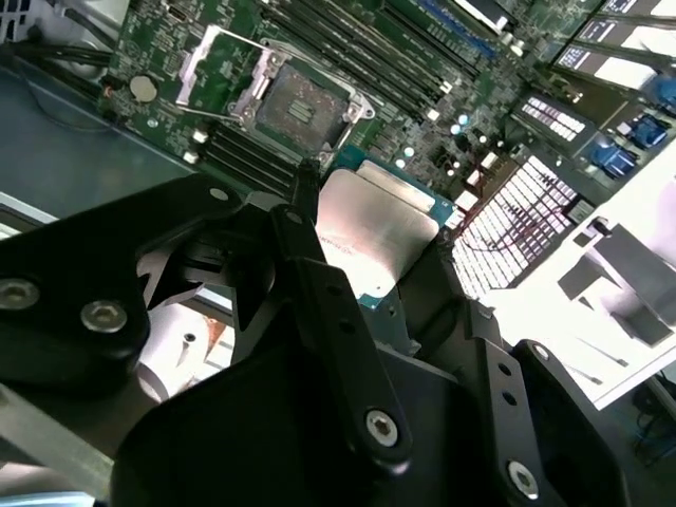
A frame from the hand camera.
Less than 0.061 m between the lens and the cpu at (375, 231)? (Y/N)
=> N
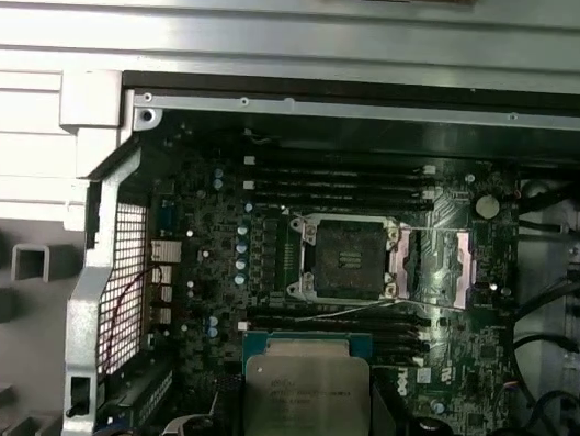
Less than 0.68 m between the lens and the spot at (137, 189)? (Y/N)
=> Y
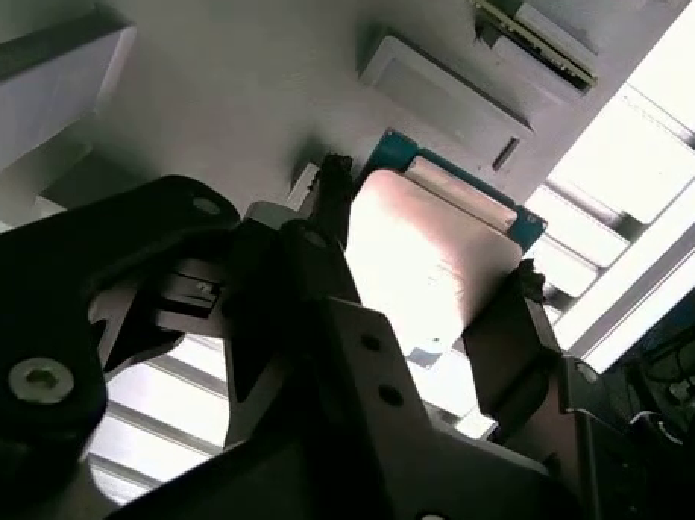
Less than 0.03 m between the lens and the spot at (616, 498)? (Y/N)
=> N
